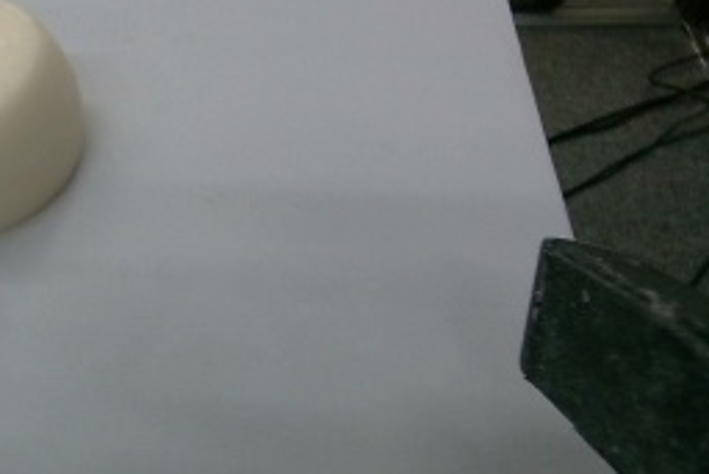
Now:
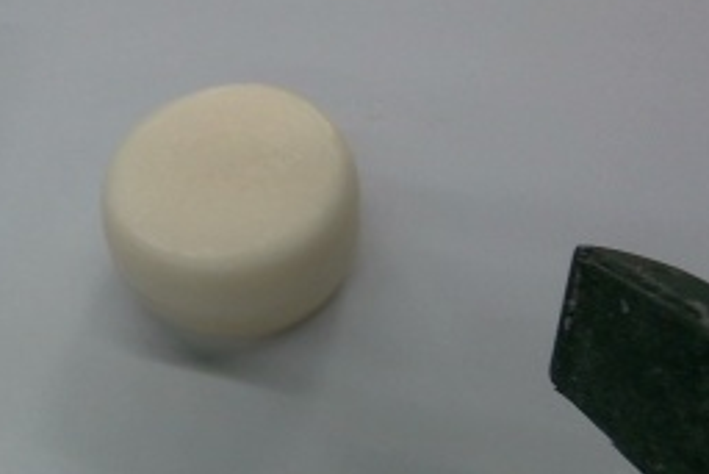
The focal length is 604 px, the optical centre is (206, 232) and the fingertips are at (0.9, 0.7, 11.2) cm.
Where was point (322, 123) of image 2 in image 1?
[20, 16]
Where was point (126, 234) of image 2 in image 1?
out of view
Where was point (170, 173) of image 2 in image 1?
out of view
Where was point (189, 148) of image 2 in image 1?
out of view
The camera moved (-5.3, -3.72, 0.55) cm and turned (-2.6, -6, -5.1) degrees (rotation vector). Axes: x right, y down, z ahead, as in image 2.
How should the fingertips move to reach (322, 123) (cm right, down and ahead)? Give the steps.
In image 1: (20, 16)
Lens distortion: small
Corrected for the turn = (20, 16) rotated by (2.6, 6, 5.1) degrees = (105, -23)
Parallax in x = 105 - 322 = -217 px
Pixels from centre = 105 - 206 = -101 px
Depth = (focal length * move right - pixels from centre * move ahead) / parallax = (604 * (-5.3) - (-101) * 0.55) / (-217) = (-3201.2 - (-55.55)) / (-217) = -3145.65 / (-217) = 14.5 cm
Right of the camera = (x - centre x) * depth / focal length = (322 - 206) * 14.5 / 604 = 2.8 cm
Down from the camera = (y - centre y) * depth / focal length = (123 - 232) * 14.5 / 604 = -2.6 cm
Offset = (right, down, depth) - fingertips = (2.8, -2.6, 14.5) - (0.9, 0.7, 11.2) = (1.9, -3.3, 3.3) cm
Between the fingers? no
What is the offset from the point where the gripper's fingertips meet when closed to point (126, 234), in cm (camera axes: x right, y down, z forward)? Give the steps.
In image 1: out of view, so can't triangulate
Estimated depth ≈ 14.3 cm
Right of the camera = (x - centre x) * depth / focal length = (126 - 206) * 14.3 / 604 = -1.9 cm
Down from the camera = (y - centre y) * depth / focal length = (234 - 232) * 14.3 / 604 = 0.0 cm
Offset = (right, down, depth) - fingertips = (-1.9, 0.0, 14.3) - (0.9, 0.7, 11.2) = (-2.8, -0.7, 3.1) cm
Between the fingers? no
